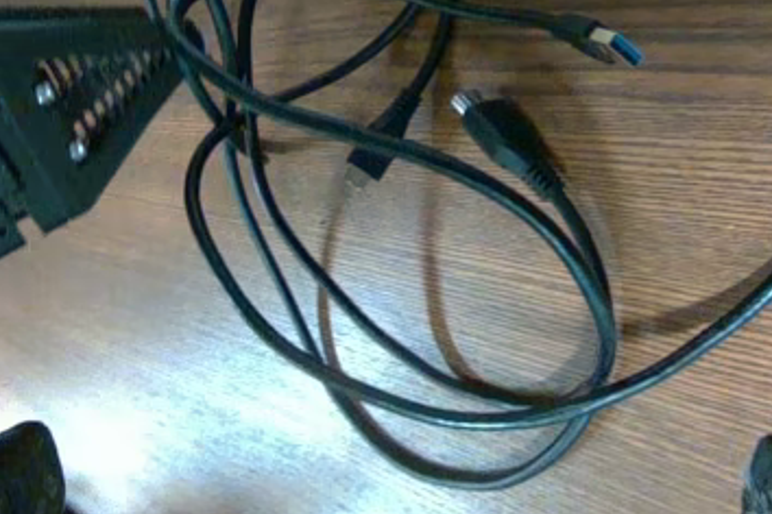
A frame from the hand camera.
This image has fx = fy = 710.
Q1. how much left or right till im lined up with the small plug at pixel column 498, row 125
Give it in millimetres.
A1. right: 32

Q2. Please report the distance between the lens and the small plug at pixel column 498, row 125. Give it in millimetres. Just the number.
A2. 263

